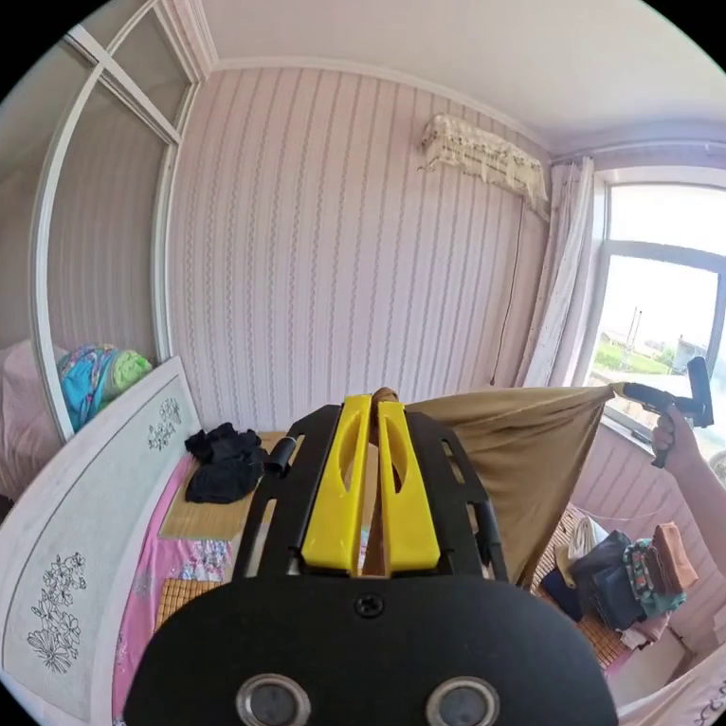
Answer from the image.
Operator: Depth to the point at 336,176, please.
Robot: Roughly 1.32 m from the viewpoint.
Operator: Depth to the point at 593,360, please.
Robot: Roughly 1.59 m from the viewpoint.
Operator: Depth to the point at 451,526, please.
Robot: Roughly 0.06 m from the viewpoint.
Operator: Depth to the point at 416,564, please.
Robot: Roughly 0.05 m from the viewpoint.
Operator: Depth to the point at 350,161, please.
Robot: Roughly 1.30 m from the viewpoint.
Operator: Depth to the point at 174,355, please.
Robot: Roughly 1.37 m from the viewpoint.
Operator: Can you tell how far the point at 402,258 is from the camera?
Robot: Somewhere near 1.57 m.
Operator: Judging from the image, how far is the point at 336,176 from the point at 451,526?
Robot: I'd say 1.68 m.
